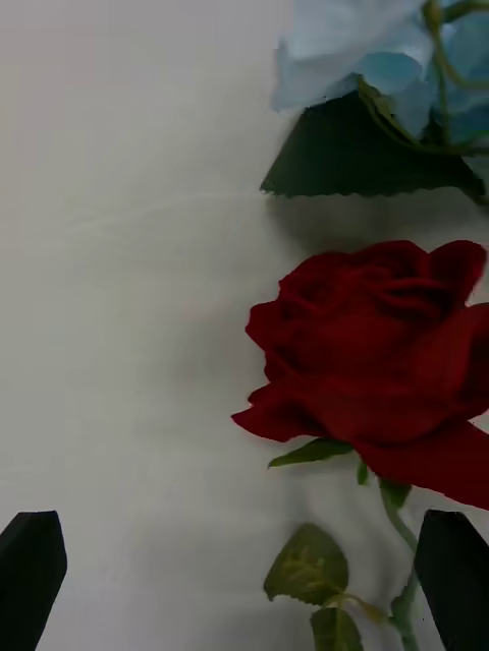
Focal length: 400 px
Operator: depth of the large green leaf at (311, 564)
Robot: 16.4 centimeters
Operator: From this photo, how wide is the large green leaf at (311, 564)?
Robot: 2.9 centimeters
